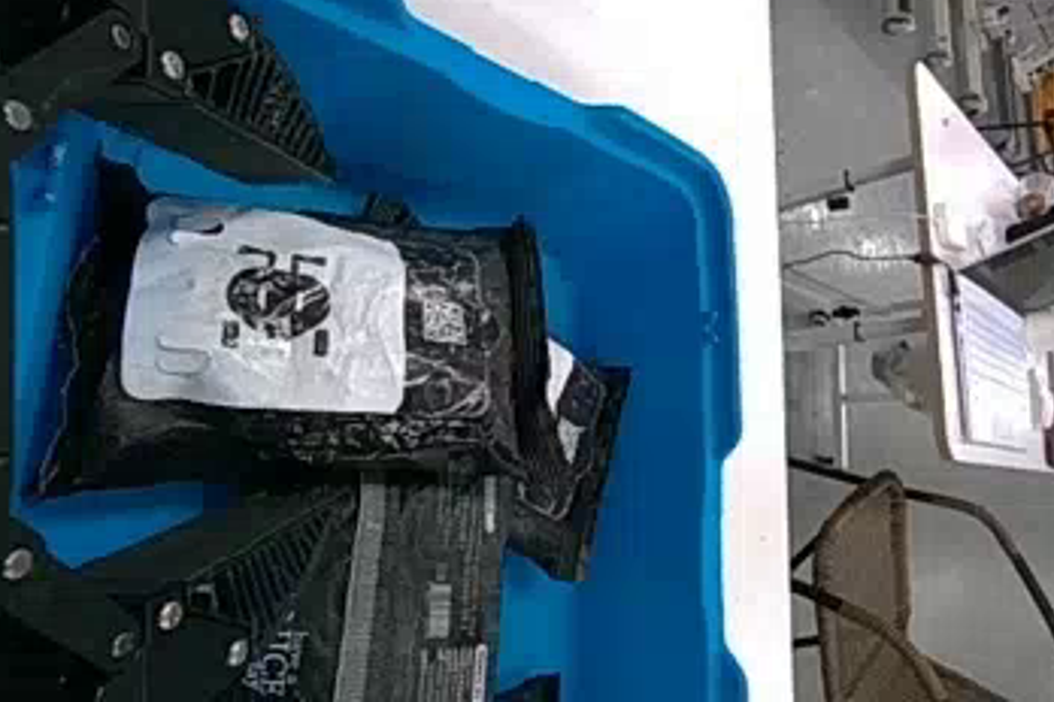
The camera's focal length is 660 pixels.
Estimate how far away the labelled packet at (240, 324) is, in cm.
17.6
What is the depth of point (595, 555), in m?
0.284
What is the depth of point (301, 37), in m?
0.170
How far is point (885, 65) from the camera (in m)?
2.956
